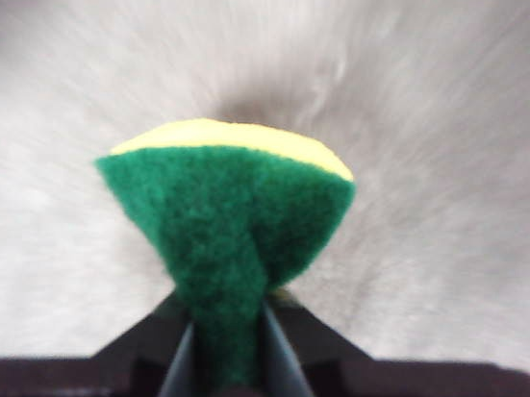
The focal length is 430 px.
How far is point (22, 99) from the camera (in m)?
0.165
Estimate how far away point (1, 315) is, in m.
0.177
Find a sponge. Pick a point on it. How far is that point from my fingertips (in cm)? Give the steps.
Where the fingertips would meet: at (229, 274), depth ≈ 13.4 cm
Sponge: at (238, 204), depth ≈ 10.5 cm
Forward = object depth - fingertip depth = 10.5 - 13.4 = -2.9 cm
Right of the fingertips ≈ 0.2 cm
Down from the fingertips ≈ -2.3 cm
Straight-line distance = √(forward² + right² + down²) = √((-2.9)² + 0.2² + (-2.3)²) = 3.7 cm
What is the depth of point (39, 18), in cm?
16.0
